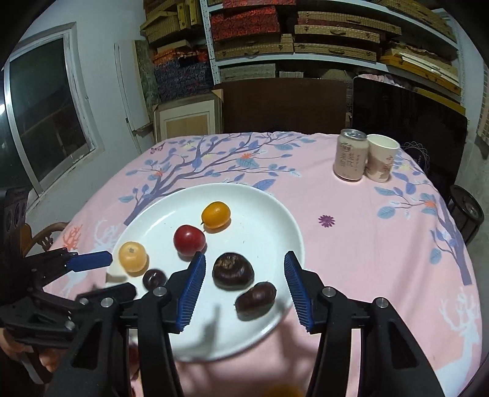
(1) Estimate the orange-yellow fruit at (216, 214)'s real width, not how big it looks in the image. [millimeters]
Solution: 40 mm
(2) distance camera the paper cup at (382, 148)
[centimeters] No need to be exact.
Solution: 26 cm
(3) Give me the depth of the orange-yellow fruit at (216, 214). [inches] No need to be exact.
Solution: 10 in
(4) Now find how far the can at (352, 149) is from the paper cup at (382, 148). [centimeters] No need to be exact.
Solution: 6 cm
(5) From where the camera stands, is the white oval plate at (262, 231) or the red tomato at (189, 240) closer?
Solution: the red tomato
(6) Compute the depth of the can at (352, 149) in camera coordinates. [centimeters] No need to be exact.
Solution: 29 cm
